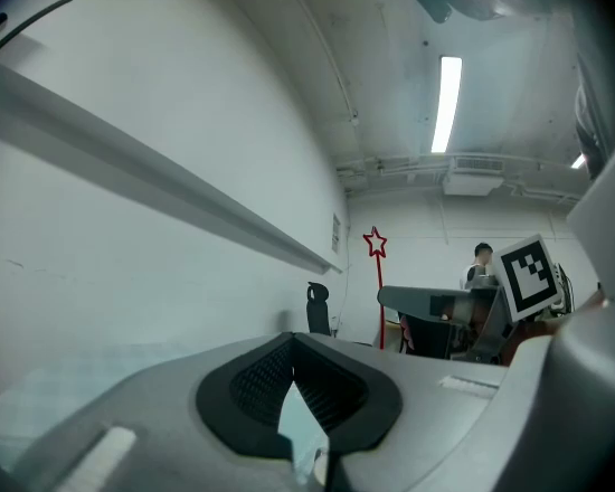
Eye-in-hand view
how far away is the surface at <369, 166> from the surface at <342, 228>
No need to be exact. That's roughly 1.1 m.
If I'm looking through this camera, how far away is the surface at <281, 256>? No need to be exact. I'd say 1.5 m.
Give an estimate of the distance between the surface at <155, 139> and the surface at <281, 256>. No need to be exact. Roughly 1.2 m.
